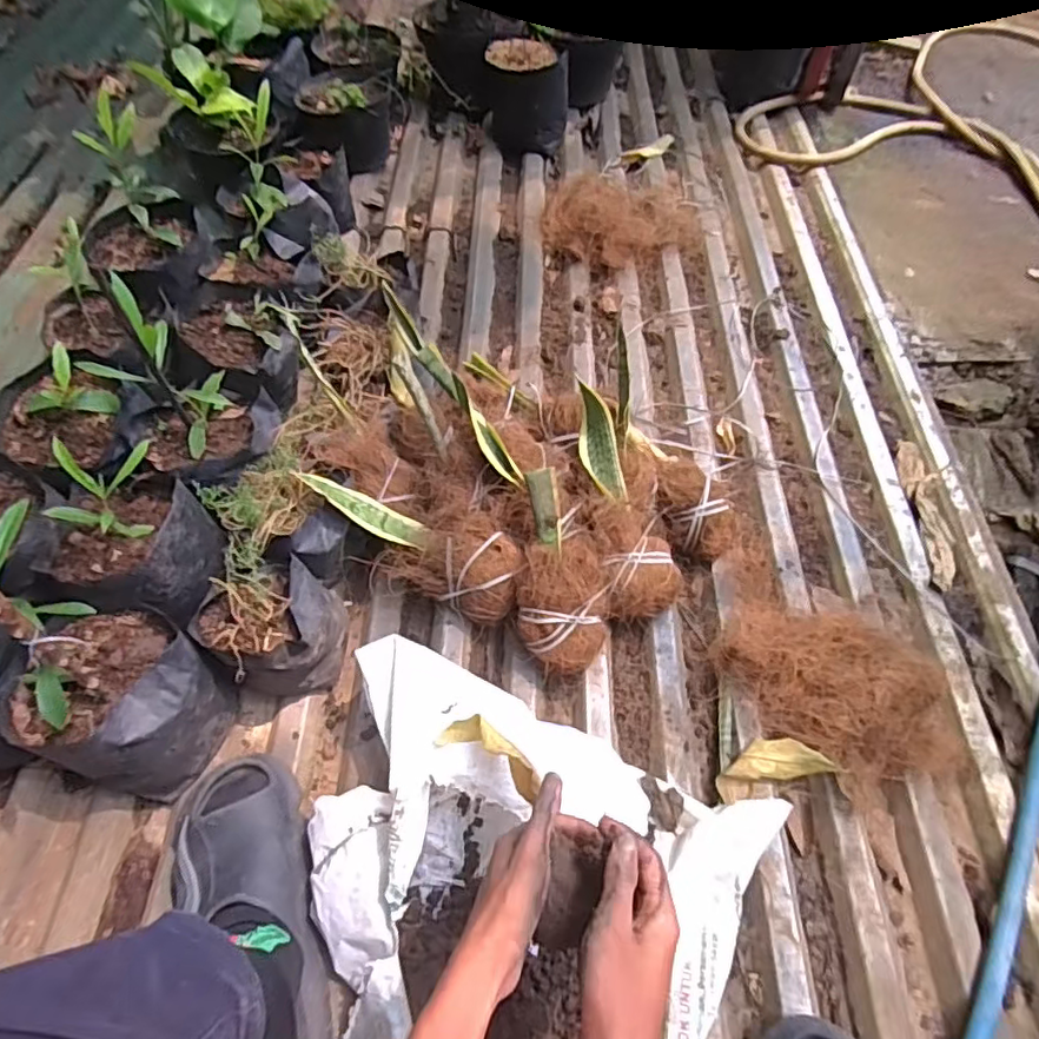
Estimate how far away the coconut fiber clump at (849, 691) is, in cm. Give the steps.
Edge pixels: (717, 636), (956, 756)
Physical size: about 29.8 cm
Size in pixels = sqrt((956 - 717)^2 + (756 - 636)^2) = 267 px
Focal length: about 670 px
Distance from the camera = focal length * physical size / size in pixels = 670 * 29.8 / 267 = 74.8 cm
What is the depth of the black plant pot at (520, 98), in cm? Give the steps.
Edge pixels: (517, 36), (517, 159)
Physical size: about 24.3 cm
Size in pixels = 159 - 36 = 123 px
Distance from the camera = focal length * physical size / size in pixels = 670 * 24.3 / 123 = 132.4 cm
